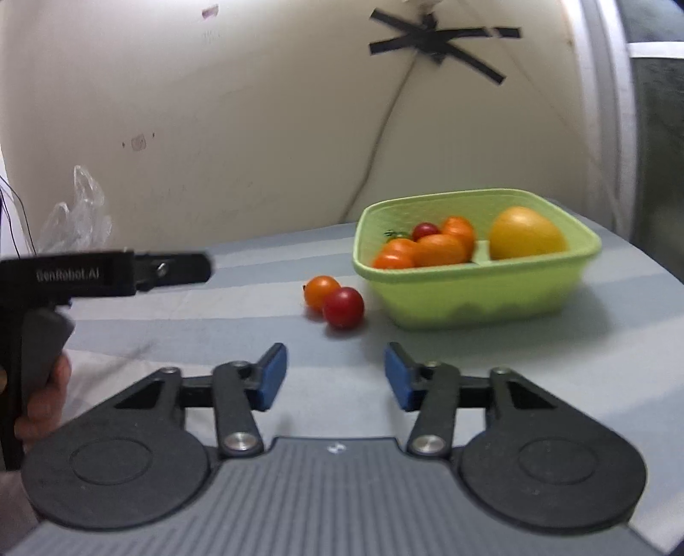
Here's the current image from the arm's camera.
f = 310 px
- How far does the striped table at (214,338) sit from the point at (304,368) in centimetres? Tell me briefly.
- Somewhere around 8.8 cm.
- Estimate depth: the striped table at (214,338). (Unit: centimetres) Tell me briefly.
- Maybe 22.7 cm.
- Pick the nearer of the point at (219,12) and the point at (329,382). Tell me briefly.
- Going with the point at (329,382).
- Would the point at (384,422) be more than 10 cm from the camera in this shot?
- yes
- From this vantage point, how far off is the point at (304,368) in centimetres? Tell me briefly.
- Looks like 18.0 cm.
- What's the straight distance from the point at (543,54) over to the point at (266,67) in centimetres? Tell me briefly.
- approx 38.6 cm
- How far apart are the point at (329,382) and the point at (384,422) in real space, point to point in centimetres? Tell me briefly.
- 4.2 cm or so.
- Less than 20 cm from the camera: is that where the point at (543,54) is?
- no
